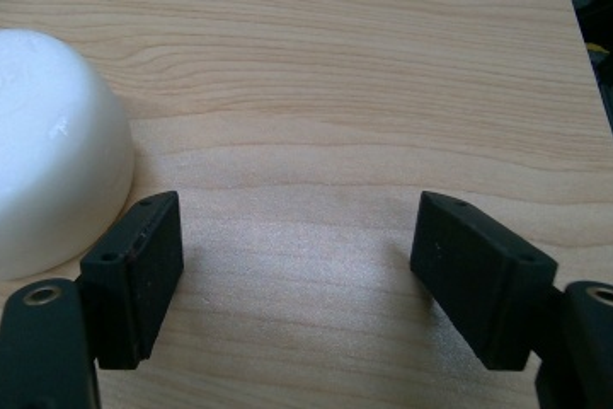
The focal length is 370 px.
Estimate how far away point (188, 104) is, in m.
0.13
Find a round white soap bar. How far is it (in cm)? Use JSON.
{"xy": [19, 157], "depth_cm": 8.1}
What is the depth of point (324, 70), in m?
0.14
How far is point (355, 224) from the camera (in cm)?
11.2
